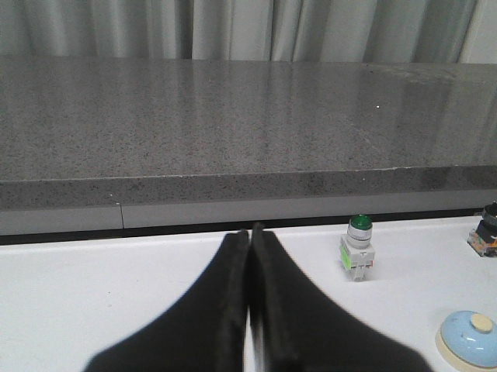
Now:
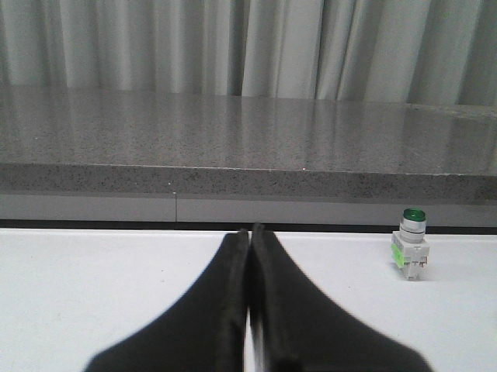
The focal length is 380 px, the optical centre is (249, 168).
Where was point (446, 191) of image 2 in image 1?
[393, 183]
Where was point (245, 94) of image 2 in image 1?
[195, 57]
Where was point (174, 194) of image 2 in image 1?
[117, 204]
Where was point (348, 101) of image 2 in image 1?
[304, 63]
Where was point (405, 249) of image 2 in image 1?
[352, 255]
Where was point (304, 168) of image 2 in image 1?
[254, 170]
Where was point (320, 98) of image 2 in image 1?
[275, 58]
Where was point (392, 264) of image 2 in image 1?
[340, 263]
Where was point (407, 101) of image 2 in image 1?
[363, 59]
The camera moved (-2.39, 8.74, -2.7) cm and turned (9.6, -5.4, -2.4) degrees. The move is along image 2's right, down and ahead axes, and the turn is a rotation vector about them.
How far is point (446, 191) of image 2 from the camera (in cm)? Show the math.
In image 1: (393, 183)
Lens distortion: small
With the camera's turn undone = (393, 183) rotated by (-9.6, 5.4, 2.4) degrees = (437, 257)
Disparity in y = 257 - 191 = 66 px
Pixels from centre = 257 - 168 = 89 px
Depth = (focal length × move down - pixels from centre × move ahead) / disparity = (380 × 8.74 - 89 × (-2.7)) / 66 = (3321.2 - (-240.3)) / 66 = 3561.5 / 66 = 54.0 cm
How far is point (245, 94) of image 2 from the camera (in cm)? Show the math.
In image 1: (195, 57)
Lens distortion: small
With the camera's turn undone = (195, 57) rotated by (-9.6, 5.4, 2.4) degrees = (236, 123)
Disparity in y = 123 - 94 = 29 px
Pixels from centre = 123 - 168 = -45 px
Depth = (focal length × move down - pixels from centre × move ahead) / disparity = (380 × 8.74 - (-45) × (-2.7)) / 29 = (3321.2 - 121.5) / 29 = 3199.7 / 29 = 110.3 cm
